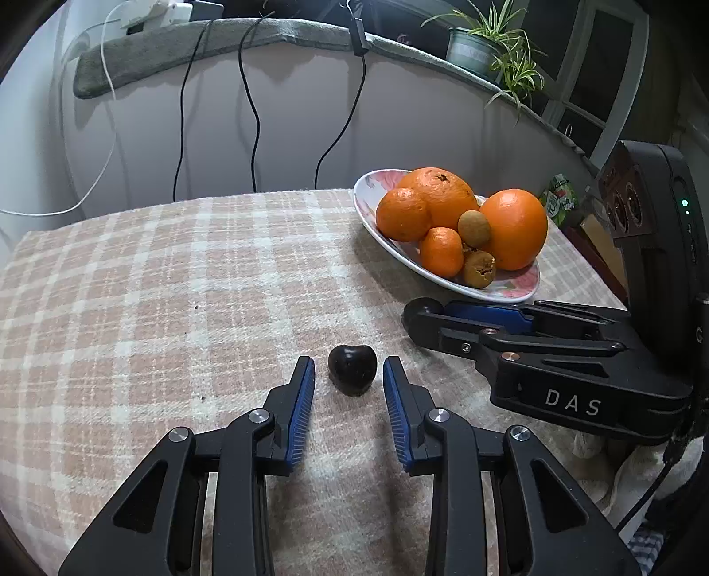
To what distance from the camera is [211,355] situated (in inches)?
5.03

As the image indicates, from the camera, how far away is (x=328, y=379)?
0.446ft

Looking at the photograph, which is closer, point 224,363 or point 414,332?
point 224,363

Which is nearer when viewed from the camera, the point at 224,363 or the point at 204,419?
the point at 204,419

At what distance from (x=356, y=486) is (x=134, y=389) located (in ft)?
0.393

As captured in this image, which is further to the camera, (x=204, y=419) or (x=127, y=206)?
(x=127, y=206)

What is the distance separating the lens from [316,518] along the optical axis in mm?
86

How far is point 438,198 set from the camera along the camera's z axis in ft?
0.613

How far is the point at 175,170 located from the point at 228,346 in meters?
0.357

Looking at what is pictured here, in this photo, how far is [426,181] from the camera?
19.4 centimetres

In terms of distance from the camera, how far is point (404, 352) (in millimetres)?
158

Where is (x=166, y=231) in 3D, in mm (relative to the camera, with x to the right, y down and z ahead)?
(-145, -50, 177)

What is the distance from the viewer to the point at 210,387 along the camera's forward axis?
0.116 metres

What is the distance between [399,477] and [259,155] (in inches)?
17.23

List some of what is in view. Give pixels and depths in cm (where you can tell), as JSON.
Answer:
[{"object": "cloth-covered table", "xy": [155, 288], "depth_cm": 14.3}, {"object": "dark cherry", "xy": [352, 370], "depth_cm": 11.6}, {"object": "plate", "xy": [368, 191], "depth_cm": 22.2}, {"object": "potted plant", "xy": [479, 49]}]

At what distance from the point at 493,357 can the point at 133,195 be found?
0.497 meters

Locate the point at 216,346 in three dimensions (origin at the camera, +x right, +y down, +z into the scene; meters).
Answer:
(-0.071, 0.028, 0.132)

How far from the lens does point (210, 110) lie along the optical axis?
0.925 feet
